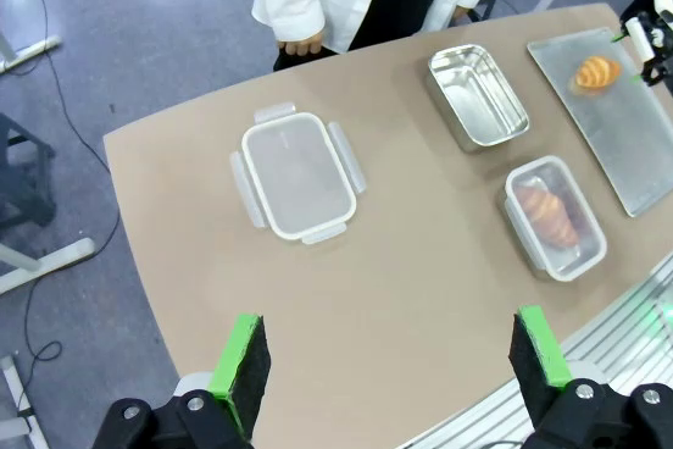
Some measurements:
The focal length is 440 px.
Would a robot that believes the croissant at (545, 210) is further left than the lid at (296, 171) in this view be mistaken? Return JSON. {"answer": "yes"}
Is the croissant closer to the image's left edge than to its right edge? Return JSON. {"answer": "no"}
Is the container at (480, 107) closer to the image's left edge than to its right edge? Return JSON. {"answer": "no"}
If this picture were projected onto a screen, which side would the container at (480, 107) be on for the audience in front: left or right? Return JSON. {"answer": "right"}
